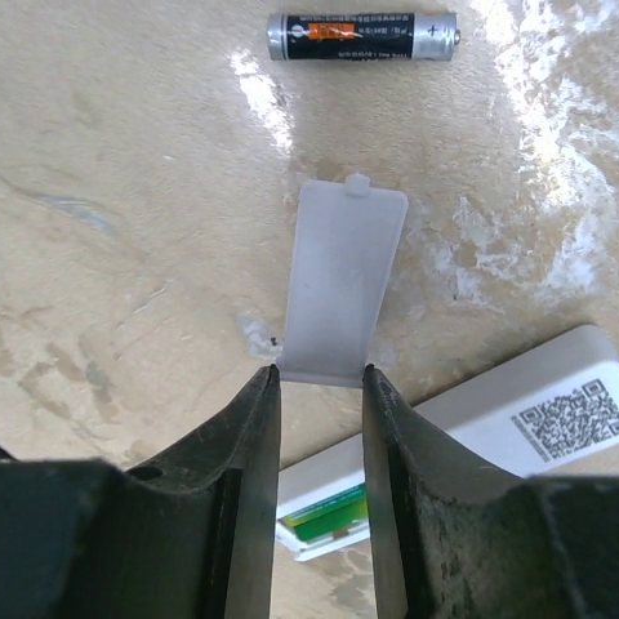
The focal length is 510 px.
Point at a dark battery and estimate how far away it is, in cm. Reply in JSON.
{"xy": [363, 35], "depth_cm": 11.2}
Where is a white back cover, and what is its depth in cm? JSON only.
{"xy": [341, 284], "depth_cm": 12.3}
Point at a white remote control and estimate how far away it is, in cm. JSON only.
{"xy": [511, 413], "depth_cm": 15.6}
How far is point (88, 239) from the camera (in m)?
0.158
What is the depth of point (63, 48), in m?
0.127
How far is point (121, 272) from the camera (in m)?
0.164
